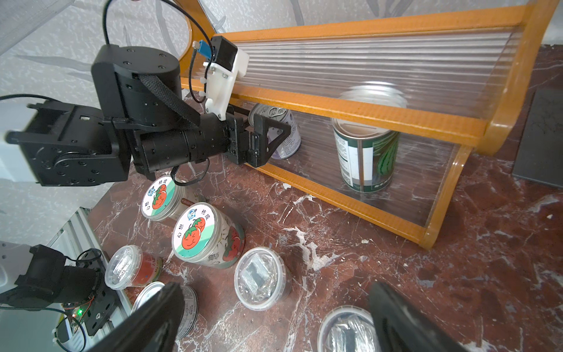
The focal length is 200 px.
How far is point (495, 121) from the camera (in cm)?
13.2
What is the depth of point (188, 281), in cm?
36.0
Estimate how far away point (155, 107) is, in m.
0.197
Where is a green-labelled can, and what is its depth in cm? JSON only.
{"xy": [366, 144], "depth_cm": 20.9}
